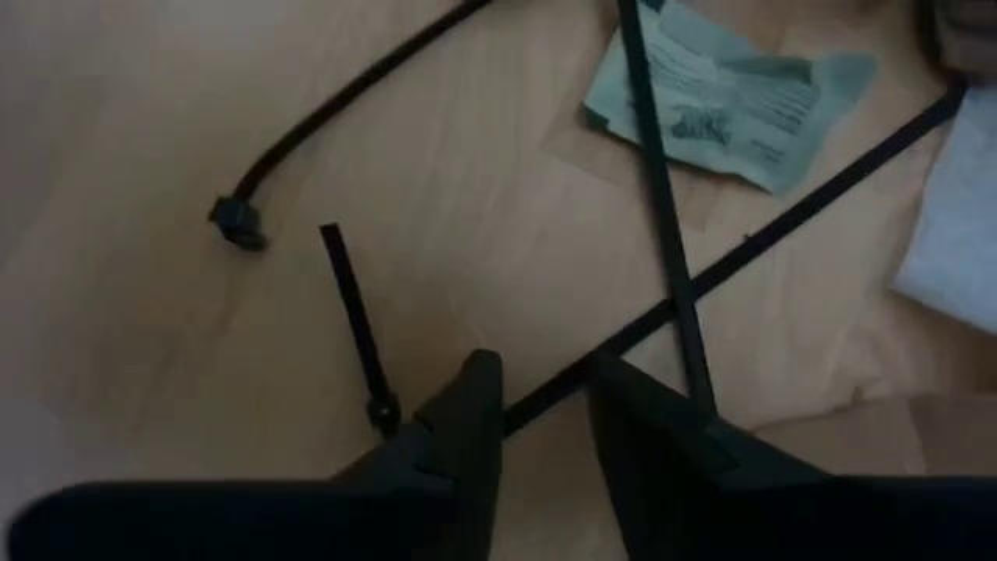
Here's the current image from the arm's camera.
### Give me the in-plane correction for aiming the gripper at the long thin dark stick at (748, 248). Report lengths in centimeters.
right: 4.4 centimetres, up: 2.5 centimetres

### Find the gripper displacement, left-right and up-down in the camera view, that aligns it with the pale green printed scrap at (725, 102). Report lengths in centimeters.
right: 4.0 centimetres, up: 5.5 centimetres

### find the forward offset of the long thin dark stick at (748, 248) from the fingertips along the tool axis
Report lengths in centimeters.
1.1 centimetres

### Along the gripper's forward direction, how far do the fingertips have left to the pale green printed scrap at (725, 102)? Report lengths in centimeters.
2.3 centimetres

